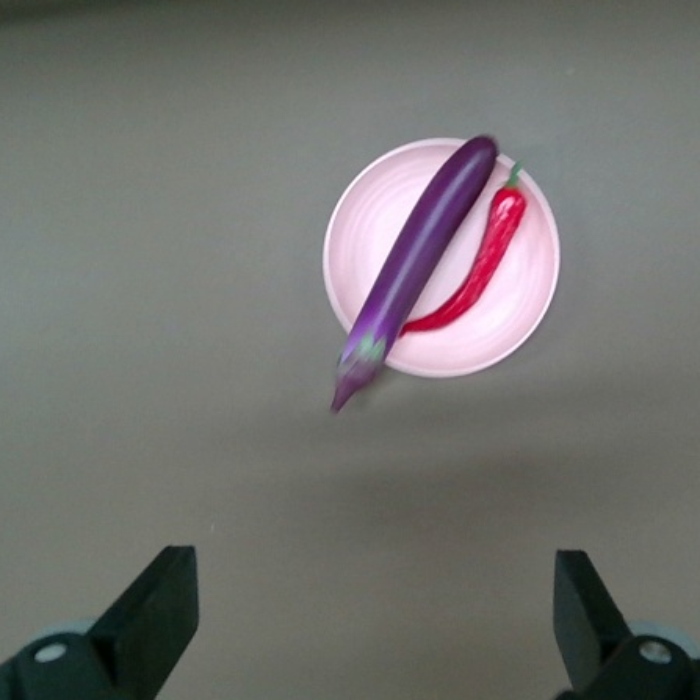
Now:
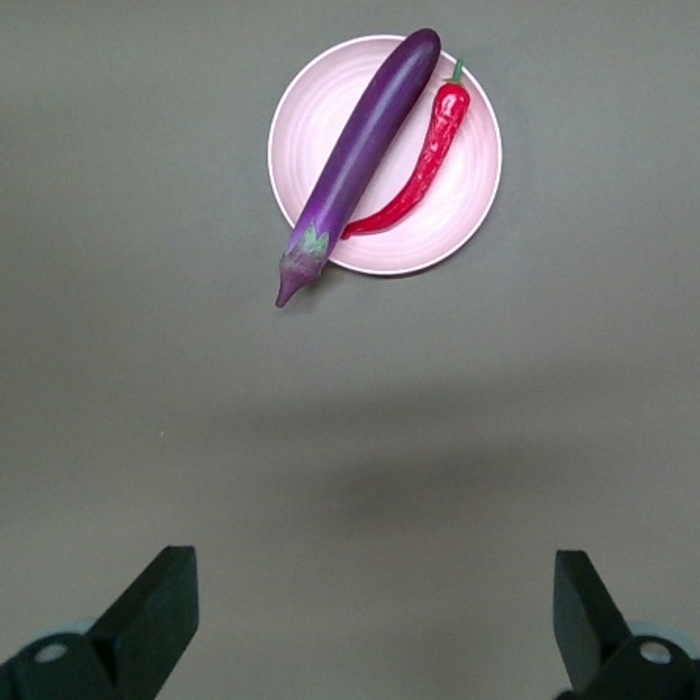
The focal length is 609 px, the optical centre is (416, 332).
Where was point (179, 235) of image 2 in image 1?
[235, 333]
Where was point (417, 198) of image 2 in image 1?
[474, 297]
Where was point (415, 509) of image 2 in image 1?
[471, 613]
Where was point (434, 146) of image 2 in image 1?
[491, 248]
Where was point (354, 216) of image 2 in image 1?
[411, 317]
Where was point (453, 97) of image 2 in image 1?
[510, 200]
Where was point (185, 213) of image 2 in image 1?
[242, 312]
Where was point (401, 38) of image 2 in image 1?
[457, 143]
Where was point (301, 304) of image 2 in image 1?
[355, 404]
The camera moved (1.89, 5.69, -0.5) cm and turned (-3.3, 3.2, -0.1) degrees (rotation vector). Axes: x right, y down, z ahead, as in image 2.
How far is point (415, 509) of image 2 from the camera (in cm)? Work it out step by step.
In image 1: (471, 613)
Lens distortion: small
Without the rotation = (471, 613) rotated by (3.3, -3.2, 0.1) degrees = (435, 571)
Parallax in y = 571 - 509 = 62 px
Pixels from centre = 571 - 332 = 239 px
Depth = (focal length * move down - pixels from centre * move ahead) / parallax = (609 * 5.69 - 239 * (-0.5)) / 62 = (3465.21 - (-119.5)) / 62 = 3584.71 / 62 = 57.8 cm
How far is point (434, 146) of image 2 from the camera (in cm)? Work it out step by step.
In image 1: (491, 248)
Lens distortion: small
Without the rotation = (491, 248) rotated by (3.3, -3.2, 0.1) degrees = (457, 213)
Parallax in y = 213 - 146 = 67 px
Pixels from centre = 213 - 332 = -119 px
Depth = (focal length * move down - pixels from centre * move ahead) / parallax = (609 * 5.69 - (-119) * (-0.5)) / 67 = (3465.21 - 59.5) / 67 = 3405.71 / 67 = 50.8 cm
